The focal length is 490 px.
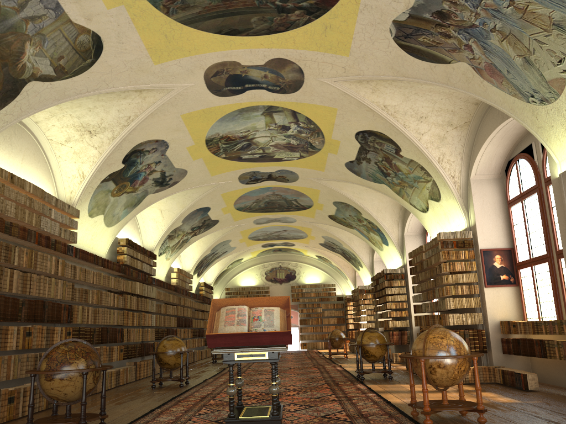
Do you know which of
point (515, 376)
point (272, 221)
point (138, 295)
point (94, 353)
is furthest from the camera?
point (272, 221)

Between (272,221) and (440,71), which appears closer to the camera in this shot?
(440,71)

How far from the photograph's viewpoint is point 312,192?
70.2 feet

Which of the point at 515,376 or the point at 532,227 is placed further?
the point at 532,227

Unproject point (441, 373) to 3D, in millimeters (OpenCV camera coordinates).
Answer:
(2363, 2259, 7288)

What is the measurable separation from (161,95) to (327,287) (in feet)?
92.6

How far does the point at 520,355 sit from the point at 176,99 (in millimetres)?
10260

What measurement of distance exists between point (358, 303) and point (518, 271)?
16.9 metres

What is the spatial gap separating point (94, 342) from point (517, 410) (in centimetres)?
1088

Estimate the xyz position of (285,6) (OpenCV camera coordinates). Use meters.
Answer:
(0.05, -4.10, 9.33)

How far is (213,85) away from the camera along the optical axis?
39.7ft

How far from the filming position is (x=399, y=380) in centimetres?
1326

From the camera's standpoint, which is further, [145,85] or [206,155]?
[206,155]

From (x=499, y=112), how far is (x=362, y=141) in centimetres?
424

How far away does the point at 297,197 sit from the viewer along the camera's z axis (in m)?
22.6

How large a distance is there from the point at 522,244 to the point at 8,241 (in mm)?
12218

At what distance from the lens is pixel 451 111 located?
12.2m

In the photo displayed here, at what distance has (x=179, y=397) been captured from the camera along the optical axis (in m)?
11.2

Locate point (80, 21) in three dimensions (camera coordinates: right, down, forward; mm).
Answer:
(-3582, -3540, 8666)

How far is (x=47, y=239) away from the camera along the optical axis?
1142 cm

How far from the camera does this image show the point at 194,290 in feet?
104

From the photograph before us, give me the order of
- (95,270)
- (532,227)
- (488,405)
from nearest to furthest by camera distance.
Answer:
(488,405)
(532,227)
(95,270)

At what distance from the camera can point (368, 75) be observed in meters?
11.1
